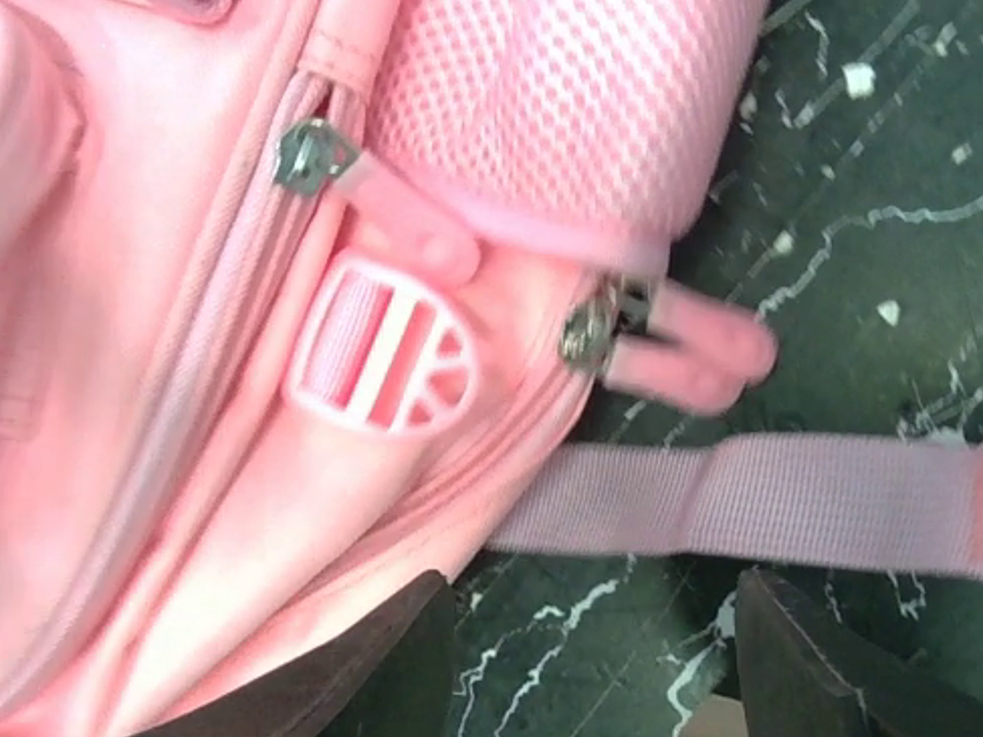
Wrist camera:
**Question:** How far are the gripper fingertips from the backpack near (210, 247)?
A. 0.042 m B. 0.062 m C. 0.028 m D. 0.091 m
**Answer:** D. 0.091 m

